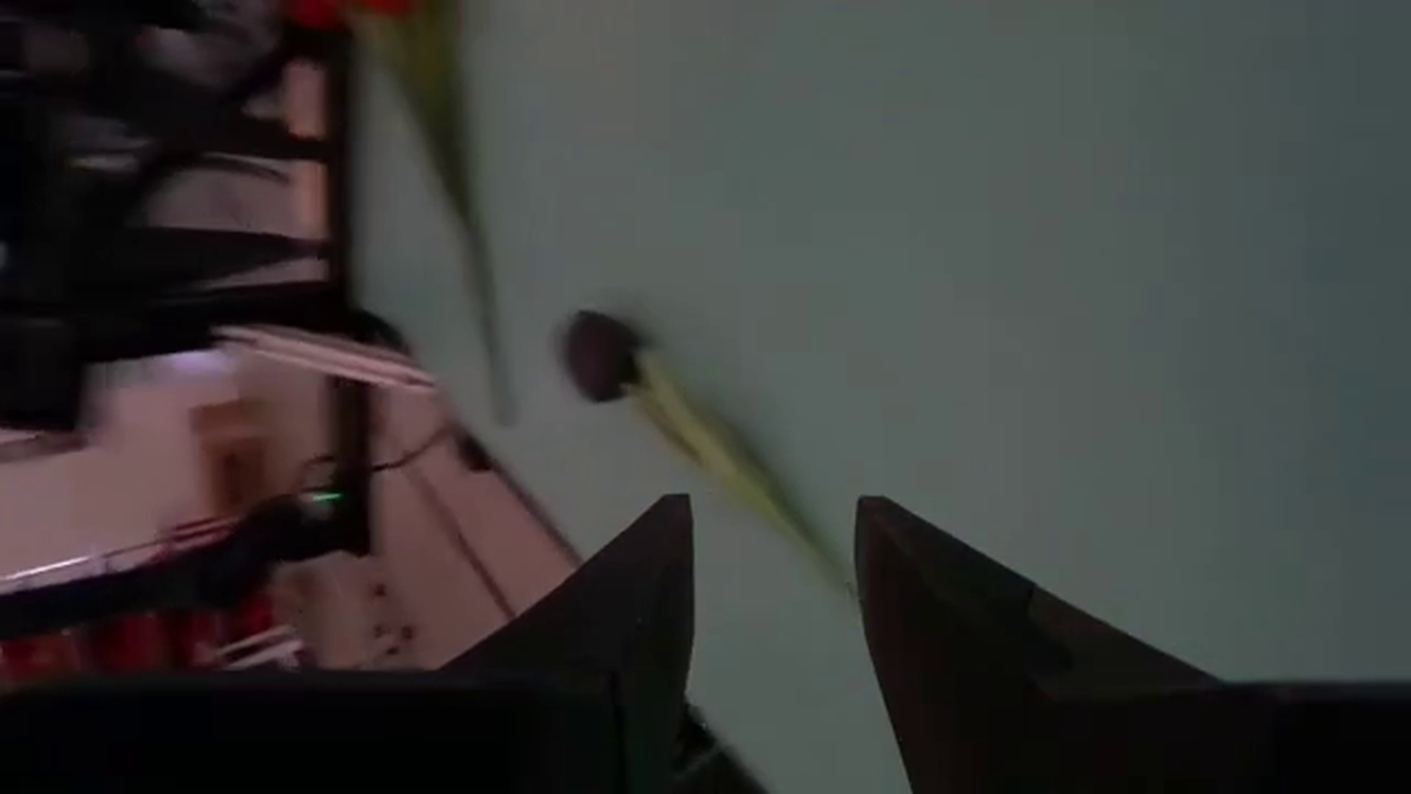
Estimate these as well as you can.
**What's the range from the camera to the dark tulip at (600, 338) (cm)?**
about 31.7 centimetres

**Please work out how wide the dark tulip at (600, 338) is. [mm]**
about 33 millimetres

